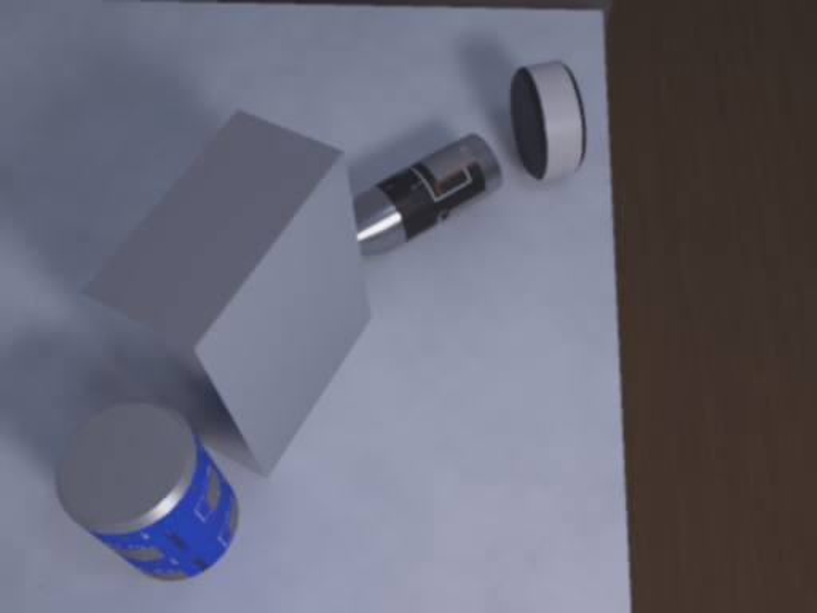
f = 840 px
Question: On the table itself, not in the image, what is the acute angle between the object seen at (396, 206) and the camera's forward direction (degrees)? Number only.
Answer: 61

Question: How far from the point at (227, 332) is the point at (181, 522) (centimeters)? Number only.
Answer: 11.1

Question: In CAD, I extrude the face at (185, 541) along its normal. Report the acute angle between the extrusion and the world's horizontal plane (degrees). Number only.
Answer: 0

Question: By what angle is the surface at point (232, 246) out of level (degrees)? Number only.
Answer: 0

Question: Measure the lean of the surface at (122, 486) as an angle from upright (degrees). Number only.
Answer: 90

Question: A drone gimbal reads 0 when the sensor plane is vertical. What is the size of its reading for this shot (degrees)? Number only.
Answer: 59

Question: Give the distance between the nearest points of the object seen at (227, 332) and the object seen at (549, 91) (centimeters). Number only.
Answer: 16.1

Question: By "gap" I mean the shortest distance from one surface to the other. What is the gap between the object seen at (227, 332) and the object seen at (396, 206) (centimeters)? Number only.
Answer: 1.1

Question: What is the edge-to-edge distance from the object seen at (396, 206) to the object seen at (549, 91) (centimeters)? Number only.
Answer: 2.5

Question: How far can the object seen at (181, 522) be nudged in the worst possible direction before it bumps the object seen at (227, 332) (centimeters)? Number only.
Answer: 1.2

